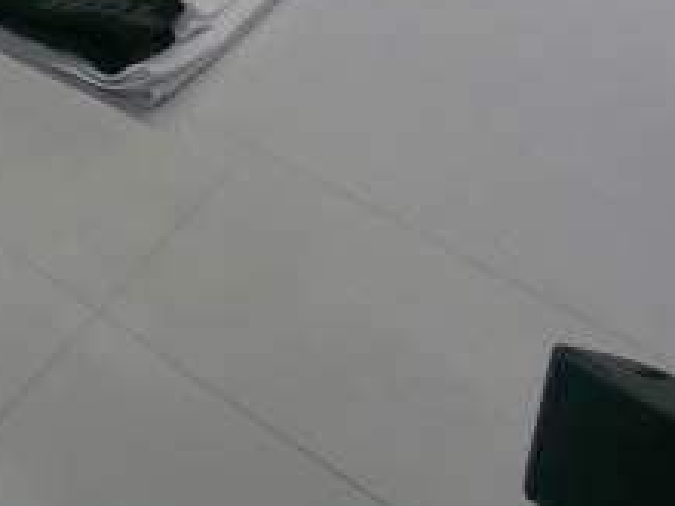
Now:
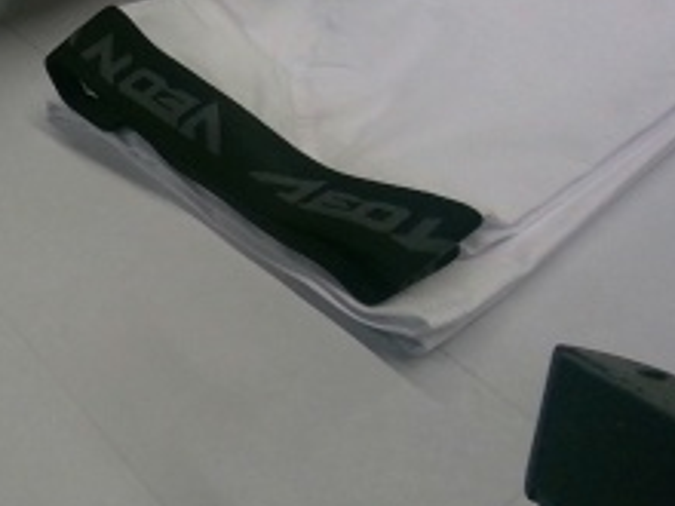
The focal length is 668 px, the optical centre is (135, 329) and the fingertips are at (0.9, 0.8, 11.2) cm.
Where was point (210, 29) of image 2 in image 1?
out of view
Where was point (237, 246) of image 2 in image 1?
[10, 54]
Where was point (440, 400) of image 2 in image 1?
[169, 133]
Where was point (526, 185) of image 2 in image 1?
out of view
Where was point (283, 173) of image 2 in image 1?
out of view
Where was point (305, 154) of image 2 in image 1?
out of view
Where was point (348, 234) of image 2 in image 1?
[89, 20]
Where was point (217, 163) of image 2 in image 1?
out of view
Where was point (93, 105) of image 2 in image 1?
out of view
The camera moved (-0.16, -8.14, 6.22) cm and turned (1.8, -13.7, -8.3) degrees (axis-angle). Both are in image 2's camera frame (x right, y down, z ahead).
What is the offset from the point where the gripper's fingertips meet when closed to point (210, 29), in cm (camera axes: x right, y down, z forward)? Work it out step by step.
Match in image 1: out of view, so can't triangulate
Depth by eye ≈ 26.7 cm
Right of the camera = (x - centre x) × depth / focal length = (210 - 135) × 26.7 / 668 = 3.0 cm
Down from the camera = (y - centre y) × depth / focal length = (29 - 329) × 26.7 / 668 = -12.0 cm
Offset = (right, down, depth) - fingertips = (3.0, -12.0, 26.7) - (0.9, 0.8, 11.2) = (2.1, -12.8, 15.5) cm
Between the fingers? no
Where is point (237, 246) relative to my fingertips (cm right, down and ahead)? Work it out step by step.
Match in image 1: (10, 54)
Lens distortion: small
Without the rotation = (10, 54) rotated by (-1.8, 13.7, 8.3) degrees = (210, 77)
Shift in y = 77 - 246 = -169 px
Pixels from centre = 77 - 329 = -252 px
Depth = (focal length × move down - pixels from centre × move ahead) / shift = (668 × (-8.14) - (-252) × 6.22) / (-169) = (-5437.52 - (-1567.44)) / (-169) = -3870.08 / (-169) = 22.9 cm
Right of the camera = (x - centre x) × depth / focal length = (237 - 135) × 22.9 / 668 = 3.5 cm
Down from the camera = (y - centre y) × depth / focal length = (246 - 329) × 22.9 / 668 = -2.8 cm
Offset = (right, down, depth) - fingertips = (3.5, -2.8, 22.9) - (0.9, 0.8, 11.2) = (2.6, -3.6, 11.7) cm
Between the fingers? no
